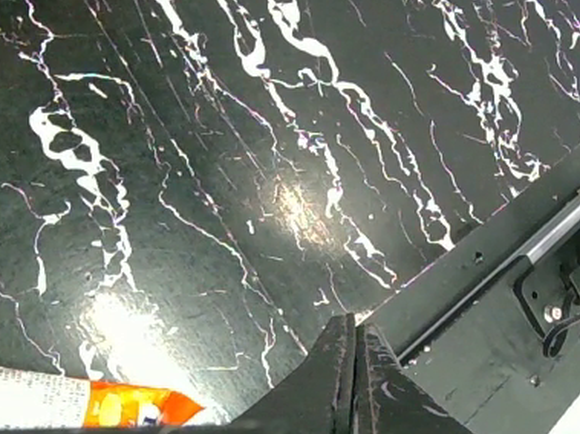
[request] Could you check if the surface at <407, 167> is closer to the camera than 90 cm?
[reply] Yes.
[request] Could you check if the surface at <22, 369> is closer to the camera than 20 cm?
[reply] No.
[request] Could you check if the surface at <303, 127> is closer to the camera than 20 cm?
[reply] No.
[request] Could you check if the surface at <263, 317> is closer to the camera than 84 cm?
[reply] Yes.
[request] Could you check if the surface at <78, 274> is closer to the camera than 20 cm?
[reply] No.
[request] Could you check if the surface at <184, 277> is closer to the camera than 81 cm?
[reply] Yes.
